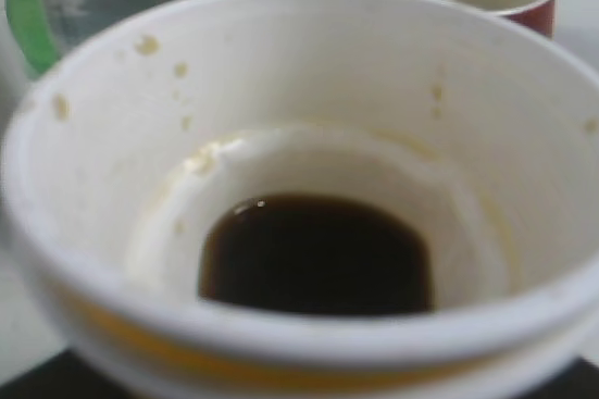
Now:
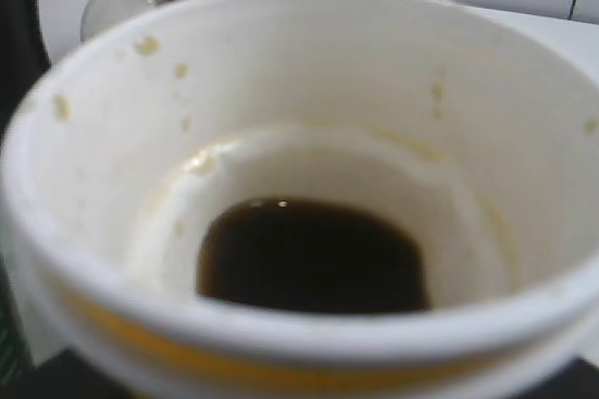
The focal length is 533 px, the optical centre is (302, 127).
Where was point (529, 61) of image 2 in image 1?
moved
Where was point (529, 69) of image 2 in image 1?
moved
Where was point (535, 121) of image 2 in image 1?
moved
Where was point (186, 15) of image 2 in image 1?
moved
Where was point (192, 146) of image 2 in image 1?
moved
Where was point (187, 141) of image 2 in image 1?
moved
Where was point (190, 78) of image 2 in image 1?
moved
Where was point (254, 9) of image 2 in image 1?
moved
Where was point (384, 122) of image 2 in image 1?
moved
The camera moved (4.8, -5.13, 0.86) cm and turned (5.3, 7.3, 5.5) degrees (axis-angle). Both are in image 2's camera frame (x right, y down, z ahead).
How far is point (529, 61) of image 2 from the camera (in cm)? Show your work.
Same point in image 1: it moved, so can't triangulate
Depth by eye ≈ 8.1 cm
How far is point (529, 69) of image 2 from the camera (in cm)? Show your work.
Same point in image 1: it moved, so can't triangulate
Depth by eye ≈ 8.1 cm
